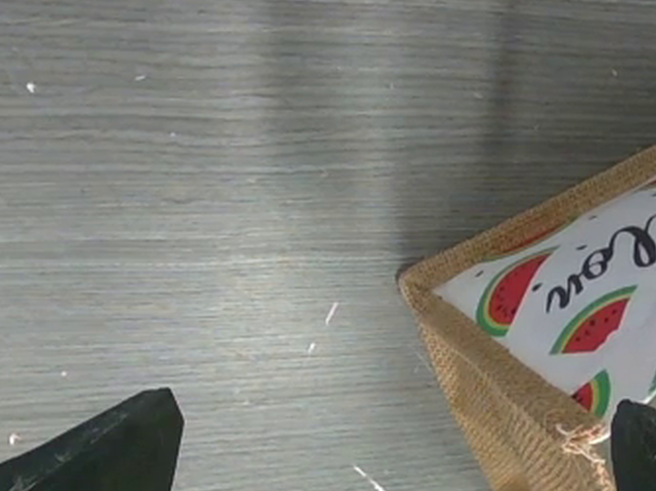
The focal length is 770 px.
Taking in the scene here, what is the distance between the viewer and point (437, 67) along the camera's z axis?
12.09 inches

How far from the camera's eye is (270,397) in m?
0.329

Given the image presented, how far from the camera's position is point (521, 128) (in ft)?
1.047

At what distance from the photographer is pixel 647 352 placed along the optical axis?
7.69 inches

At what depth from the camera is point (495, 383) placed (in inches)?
8.93

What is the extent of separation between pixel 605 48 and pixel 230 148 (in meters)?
0.158

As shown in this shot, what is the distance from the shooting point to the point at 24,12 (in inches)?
10.97

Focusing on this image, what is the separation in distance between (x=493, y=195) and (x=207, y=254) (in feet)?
0.395

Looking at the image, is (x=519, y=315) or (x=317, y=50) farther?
(x=317, y=50)

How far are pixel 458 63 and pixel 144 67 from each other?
11.8 centimetres

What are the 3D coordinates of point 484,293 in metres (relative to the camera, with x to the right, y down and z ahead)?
(0.057, 0.018, 0.277)

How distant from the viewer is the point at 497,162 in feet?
1.052

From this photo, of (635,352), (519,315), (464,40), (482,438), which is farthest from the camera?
(482,438)

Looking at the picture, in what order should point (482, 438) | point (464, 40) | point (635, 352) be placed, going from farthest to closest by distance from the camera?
1. point (482, 438)
2. point (464, 40)
3. point (635, 352)

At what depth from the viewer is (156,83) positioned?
29.1 centimetres

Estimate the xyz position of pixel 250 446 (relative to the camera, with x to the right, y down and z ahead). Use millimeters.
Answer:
(-33, 88, 333)

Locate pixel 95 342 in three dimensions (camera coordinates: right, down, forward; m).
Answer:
(-0.090, 0.039, 0.310)

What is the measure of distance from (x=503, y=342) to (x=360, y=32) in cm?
13.1

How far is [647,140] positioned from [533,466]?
0.161 m

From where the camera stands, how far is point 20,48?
0.281 metres

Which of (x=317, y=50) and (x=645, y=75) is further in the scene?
(x=645, y=75)

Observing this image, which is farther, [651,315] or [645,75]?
[645,75]

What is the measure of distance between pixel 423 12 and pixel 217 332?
14.9cm
